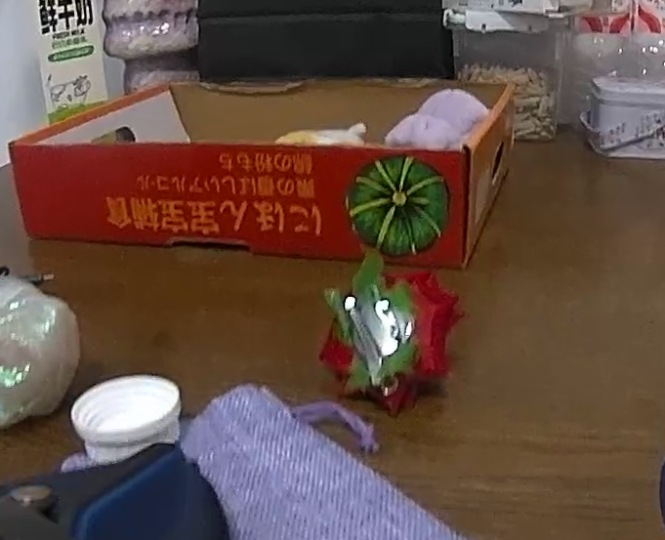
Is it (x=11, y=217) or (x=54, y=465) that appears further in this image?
(x=11, y=217)

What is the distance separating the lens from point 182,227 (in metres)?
0.46

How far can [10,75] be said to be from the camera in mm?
945

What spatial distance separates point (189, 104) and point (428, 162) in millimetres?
360

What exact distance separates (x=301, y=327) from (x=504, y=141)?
0.24m

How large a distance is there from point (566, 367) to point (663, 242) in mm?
173

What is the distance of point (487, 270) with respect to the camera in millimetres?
404

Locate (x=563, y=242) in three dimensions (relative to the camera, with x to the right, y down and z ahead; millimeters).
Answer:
(144, -17, 439)

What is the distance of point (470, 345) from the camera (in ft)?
1.08

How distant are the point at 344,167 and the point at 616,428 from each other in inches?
8.25

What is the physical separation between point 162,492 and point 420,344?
0.565 ft

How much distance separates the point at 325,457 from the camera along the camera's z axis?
246 mm

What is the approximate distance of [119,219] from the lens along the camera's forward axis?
0.47 metres

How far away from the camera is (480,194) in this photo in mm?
430

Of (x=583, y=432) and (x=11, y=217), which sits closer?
(x=583, y=432)

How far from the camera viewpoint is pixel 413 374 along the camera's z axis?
0.902 ft

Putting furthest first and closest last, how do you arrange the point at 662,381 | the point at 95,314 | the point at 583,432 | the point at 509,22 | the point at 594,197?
the point at 509,22 → the point at 594,197 → the point at 95,314 → the point at 662,381 → the point at 583,432

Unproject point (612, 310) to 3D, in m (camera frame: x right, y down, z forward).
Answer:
(0.142, 0.020, 0.350)

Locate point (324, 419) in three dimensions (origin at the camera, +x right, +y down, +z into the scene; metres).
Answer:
(-0.004, 0.059, 0.284)

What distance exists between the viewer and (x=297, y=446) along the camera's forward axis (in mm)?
252

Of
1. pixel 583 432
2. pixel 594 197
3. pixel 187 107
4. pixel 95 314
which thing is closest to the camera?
pixel 583 432

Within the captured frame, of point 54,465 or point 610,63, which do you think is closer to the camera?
point 54,465

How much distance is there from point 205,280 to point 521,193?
247 mm
